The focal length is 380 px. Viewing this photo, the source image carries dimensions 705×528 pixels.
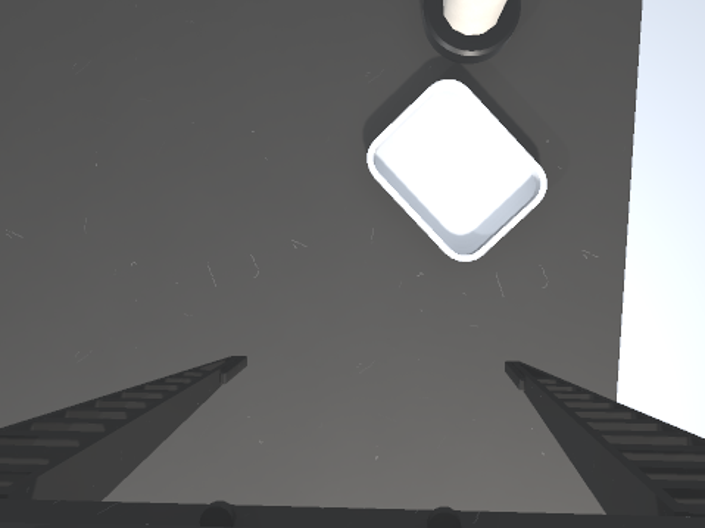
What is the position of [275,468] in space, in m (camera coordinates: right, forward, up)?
(-0.075, 0.413, -0.210)

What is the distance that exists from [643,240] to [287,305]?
1259mm

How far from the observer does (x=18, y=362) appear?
1.438ft

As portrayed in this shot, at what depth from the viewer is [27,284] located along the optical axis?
42.9cm

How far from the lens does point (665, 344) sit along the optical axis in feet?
3.76

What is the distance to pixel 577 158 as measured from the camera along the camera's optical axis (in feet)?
1.11

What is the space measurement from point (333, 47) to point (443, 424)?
1.285ft

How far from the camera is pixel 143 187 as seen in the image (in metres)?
0.40

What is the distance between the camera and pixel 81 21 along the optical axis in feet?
1.29

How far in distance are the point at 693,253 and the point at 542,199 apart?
3.940 ft

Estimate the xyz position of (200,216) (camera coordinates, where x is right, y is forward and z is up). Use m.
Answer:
(-0.148, 0.397, 0.048)

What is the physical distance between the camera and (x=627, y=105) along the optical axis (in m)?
0.33

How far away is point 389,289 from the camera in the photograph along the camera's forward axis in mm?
378

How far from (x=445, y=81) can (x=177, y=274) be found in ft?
1.06

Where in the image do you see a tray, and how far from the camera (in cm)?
(456,171), 35.4 cm
